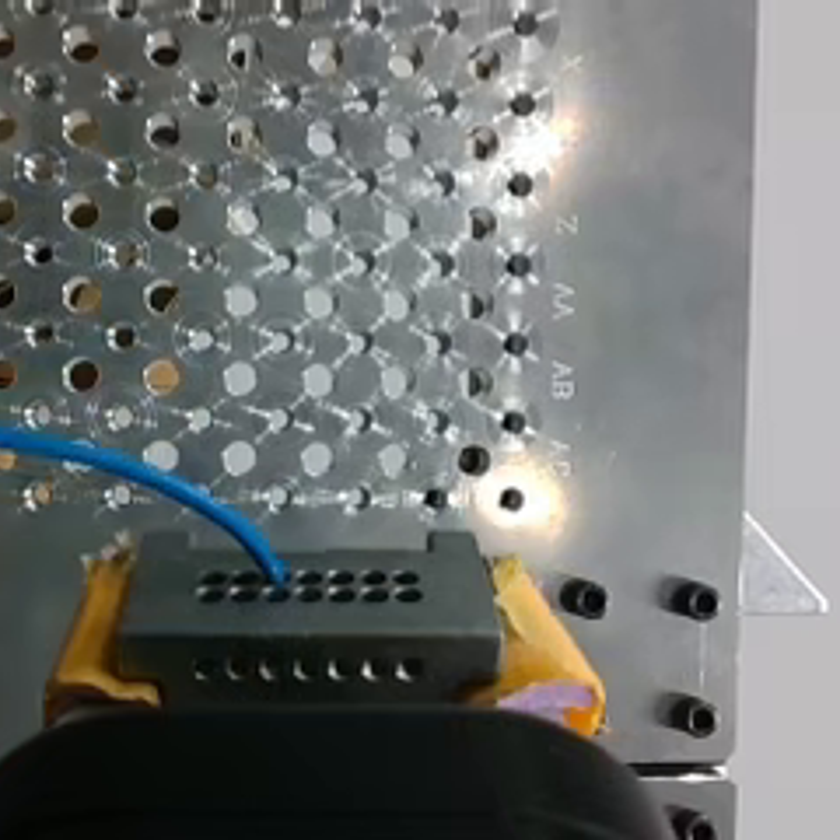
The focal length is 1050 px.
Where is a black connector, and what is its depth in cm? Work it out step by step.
Location: (306, 614)
Edge pixels: (124, 621), (498, 621)
Apparent span = 498 − 124 = 374 px
Real span ≈ 3.9 cm
Depth = focal length × real span ÷ apparent span = 1050 × 3.9 ÷ 374 = 10.9 cm
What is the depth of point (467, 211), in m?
0.268
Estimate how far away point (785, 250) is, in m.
0.289
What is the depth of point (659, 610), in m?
0.276
